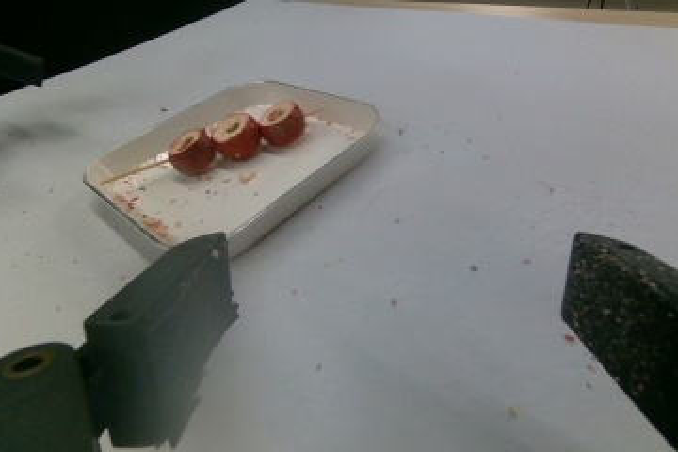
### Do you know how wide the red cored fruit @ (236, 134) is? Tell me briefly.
About 28 mm.

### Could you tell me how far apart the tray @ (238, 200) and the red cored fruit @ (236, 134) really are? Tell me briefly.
My estimate is 44 mm.

